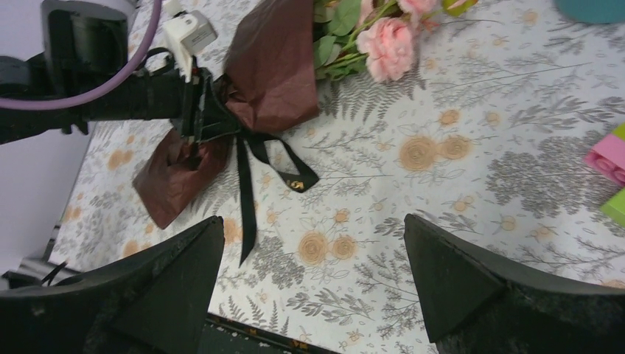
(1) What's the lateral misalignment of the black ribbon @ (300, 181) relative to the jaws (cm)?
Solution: left 2.0
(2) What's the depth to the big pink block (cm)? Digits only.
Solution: 27.2
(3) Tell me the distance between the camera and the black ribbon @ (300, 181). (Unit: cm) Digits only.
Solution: 43.5
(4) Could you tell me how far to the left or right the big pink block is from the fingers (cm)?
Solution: right 25.0
